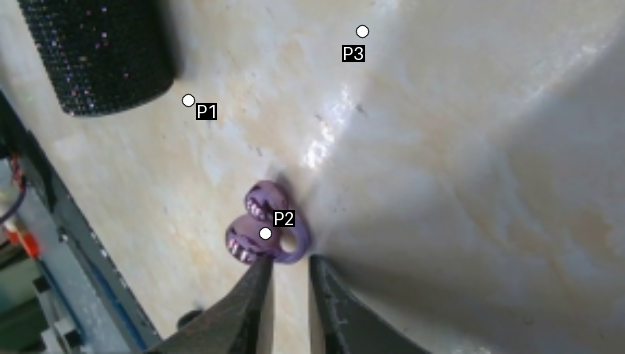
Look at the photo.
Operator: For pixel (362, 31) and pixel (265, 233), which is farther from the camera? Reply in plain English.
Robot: That's pixel (265, 233).
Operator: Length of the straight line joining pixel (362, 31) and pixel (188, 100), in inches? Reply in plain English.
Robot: They're about 3.6 in apart.
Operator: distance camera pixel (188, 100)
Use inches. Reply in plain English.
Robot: I'd estimate 6.8 in.
